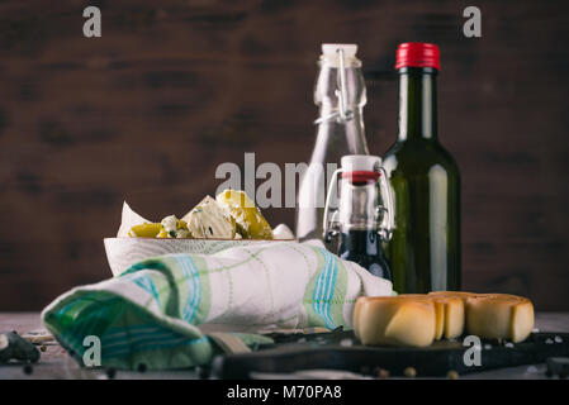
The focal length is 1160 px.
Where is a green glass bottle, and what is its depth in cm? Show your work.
Pixel: (422, 182)
Opposite edges: (415, 43), (427, 291)
Size in the image = sqrt((427 - 415)^2 + (291 - 43)^2) = 248 px
Physical size: about 23.8 cm
Distance from the camera = focal length * physical size / size in the image = 1160 * 23.8 / 248 = 111.3 cm
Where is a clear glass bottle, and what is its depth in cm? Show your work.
Pixel: (331, 133)
Opposite edges: (311, 237), (351, 44)
Size in the image = sqrt((351 - 311)^2 + (237 - 44)^2) = 197 px
Physical size: about 20.0 cm
Distance from the camera = focal length * physical size / size in the image = 1160 * 20.0 / 197 = 117.8 cm
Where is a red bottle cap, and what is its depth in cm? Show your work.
Pixel: (417, 55)
Opposite edges: (397, 55), (439, 56)
Size in the image = sqrt((439 - 397)^2 + (56 - 55)^2) = 42 px
Physical size: about 4.0 cm
Distance from the camera = focal length * physical size / size in the image = 1160 * 4.0 / 42 = 110.5 cm
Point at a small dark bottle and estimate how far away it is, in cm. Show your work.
Pixel: (360, 213)
Opposite edges: (355, 155), (371, 274)
Size in the image = sqrt((371 - 355)^2 + (274 - 155)^2) = 120 px
Physical size: about 10.8 cm
Distance from the camera = focal length * physical size / size in the image = 1160 * 10.8 / 120 = 104.4 cm
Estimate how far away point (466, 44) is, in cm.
151.4
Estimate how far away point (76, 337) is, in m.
0.852
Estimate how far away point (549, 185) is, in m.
1.519
